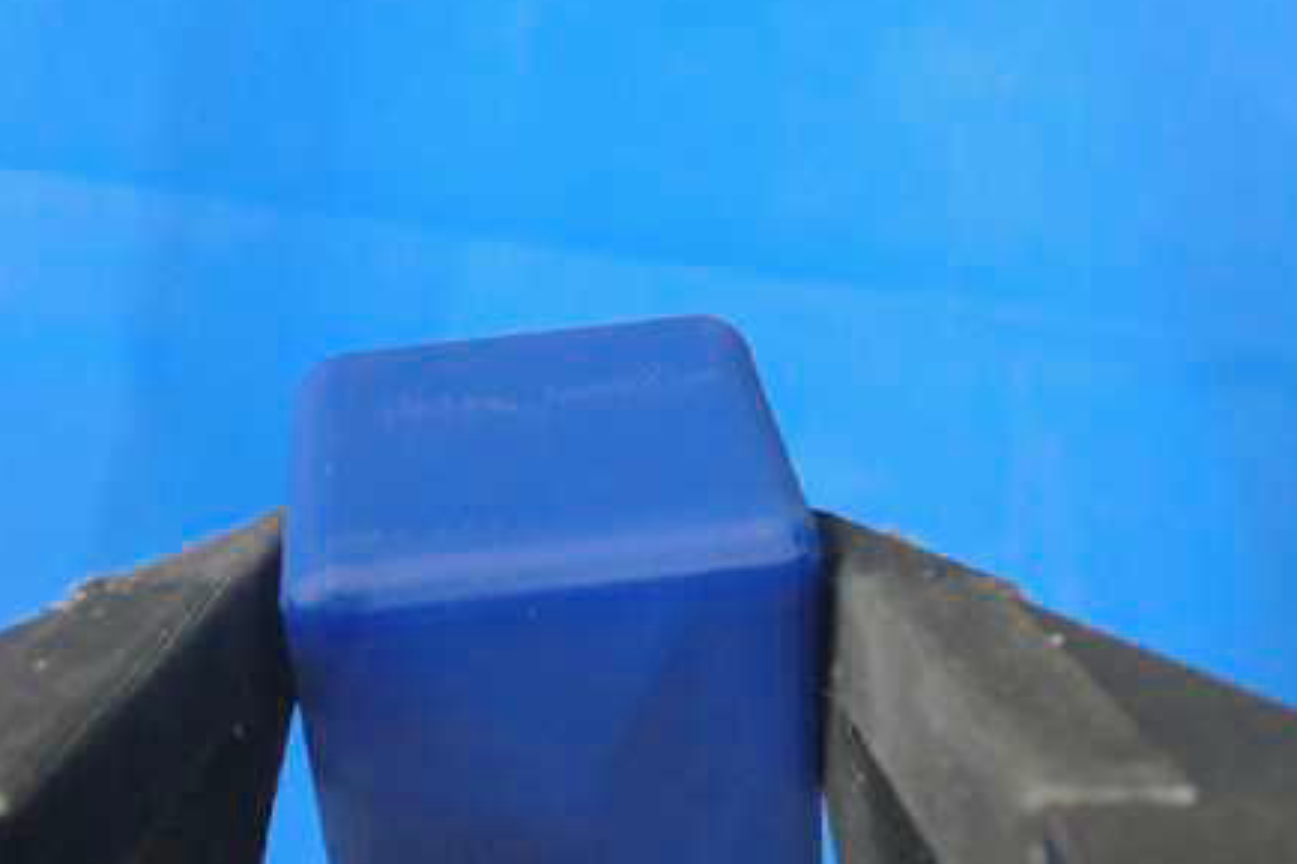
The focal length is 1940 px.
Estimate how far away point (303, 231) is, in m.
0.535
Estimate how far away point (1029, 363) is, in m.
0.527
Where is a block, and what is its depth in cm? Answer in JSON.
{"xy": [551, 641], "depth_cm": 13.3}
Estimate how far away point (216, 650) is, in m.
0.121
